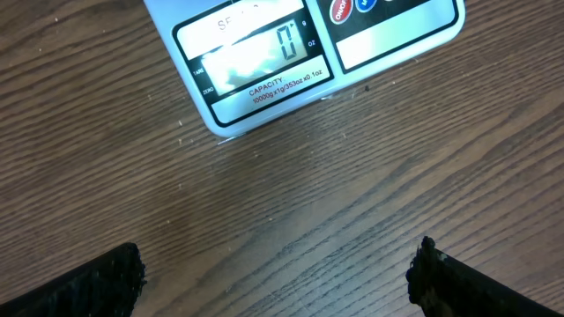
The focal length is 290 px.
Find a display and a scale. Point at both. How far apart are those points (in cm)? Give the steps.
Display: pixel (243, 61), depth ≈ 14.8 cm
Scale: pixel (267, 54), depth ≈ 14.8 cm
Gap across the image ≈ 1.3 cm
Depth gap = 14.8 − 14.8 = 0.0 cm
Straight-line distance = √(gap across the image² + depth gap²) = √(1.3² + 0.0²) = 1.3 cm
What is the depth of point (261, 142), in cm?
17.3
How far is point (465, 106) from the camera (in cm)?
17.4
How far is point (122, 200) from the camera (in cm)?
17.5
